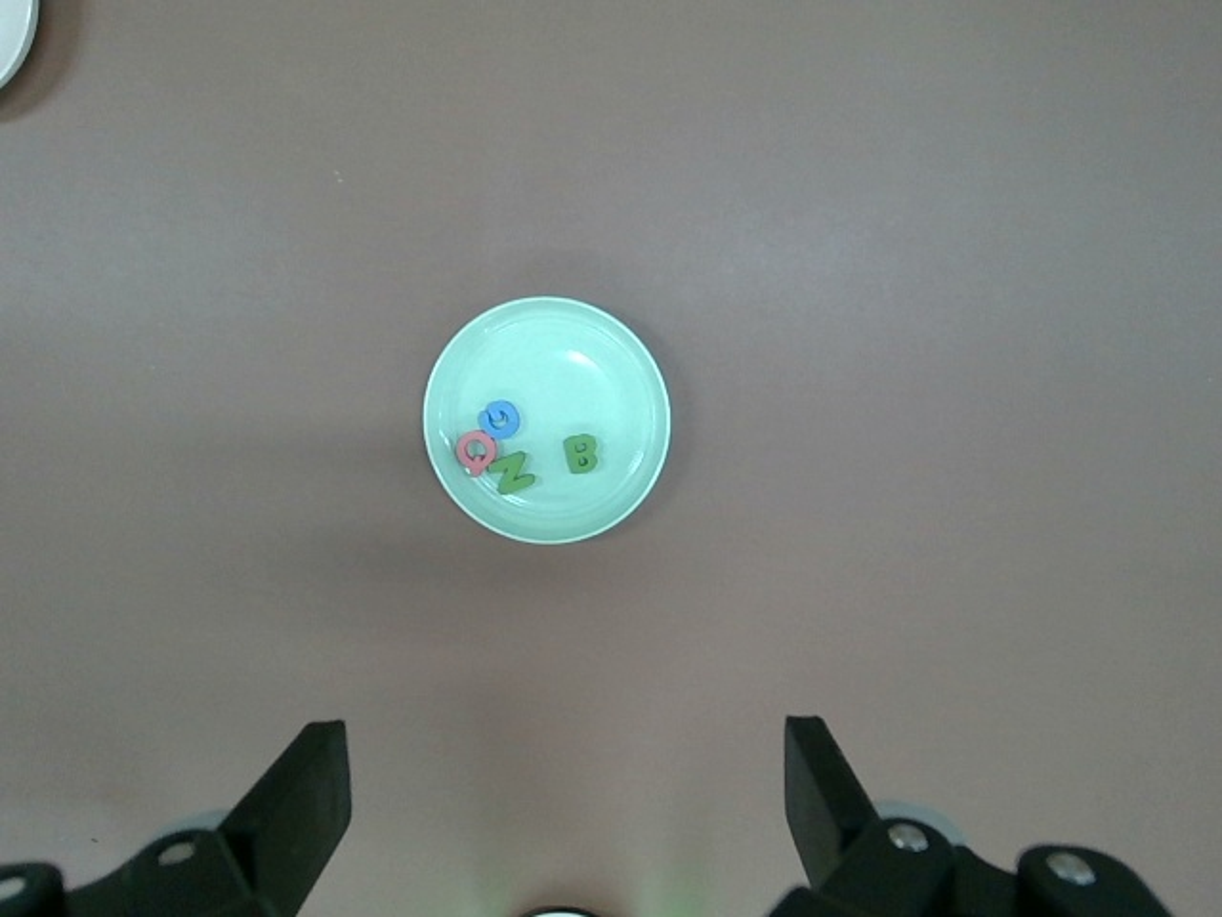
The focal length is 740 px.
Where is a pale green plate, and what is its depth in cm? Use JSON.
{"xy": [573, 365], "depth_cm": 60.5}
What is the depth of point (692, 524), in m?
0.626
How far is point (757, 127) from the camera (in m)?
0.572
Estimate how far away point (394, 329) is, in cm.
61.0
